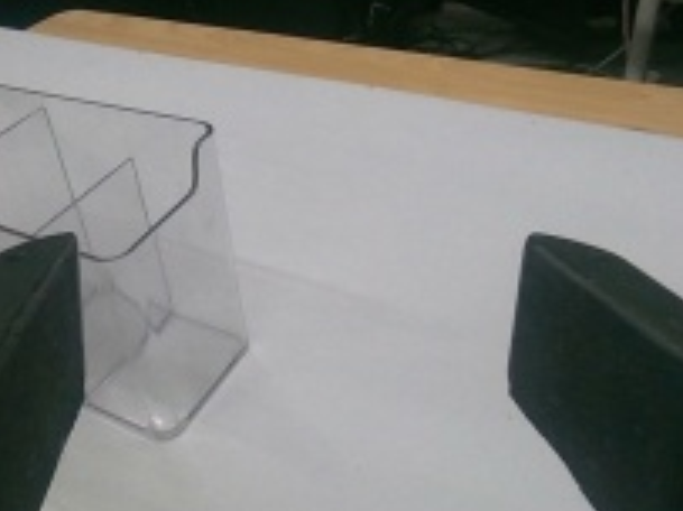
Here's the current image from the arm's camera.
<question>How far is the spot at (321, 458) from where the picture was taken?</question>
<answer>about 25.7cm</answer>
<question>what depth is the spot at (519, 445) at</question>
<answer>about 26.0cm</answer>
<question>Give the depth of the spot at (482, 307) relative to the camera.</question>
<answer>about 31.4cm</answer>
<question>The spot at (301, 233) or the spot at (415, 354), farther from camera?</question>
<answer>the spot at (301, 233)</answer>
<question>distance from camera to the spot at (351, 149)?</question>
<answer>about 41.9cm</answer>
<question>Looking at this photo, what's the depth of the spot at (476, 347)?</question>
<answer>about 29.7cm</answer>
